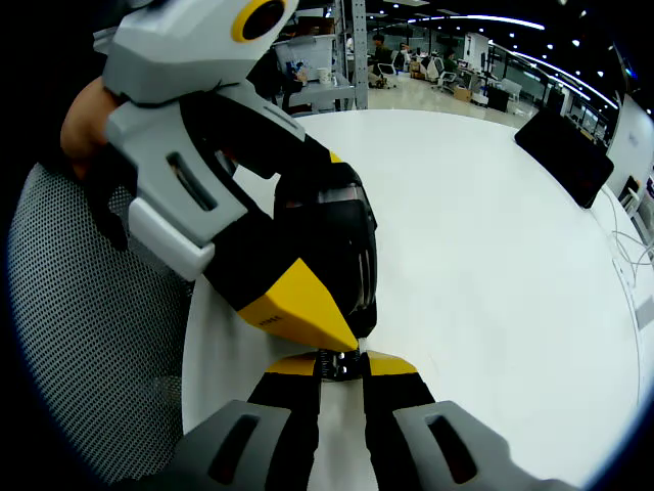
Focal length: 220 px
Find which of pixel (424,92) and pixel (322,426) lies farther from the camera.
Pixel (424,92).
Find which of pixel (345,354) and pixel (407,281) lies farther from the camera.
Pixel (407,281).
Find which of pixel (479,107) and pixel (496,338) lies farther from the camera.
Pixel (479,107).
Pixel (498,199) — depth? No need to be exact.
About 8 in.
I need the actual distance from pixel (496,338) to pixel (424,92), not the on-screen one. No need to be exact.
About 175 in.
What is the distance between pixel (345,354) and pixel (322,426), measured point to point? No need to be exact.
About 2 in.
Not the pixel distance, the real one: how far is pixel (407,281) from pixel (479,107)? No need to be exact.
About 180 in.
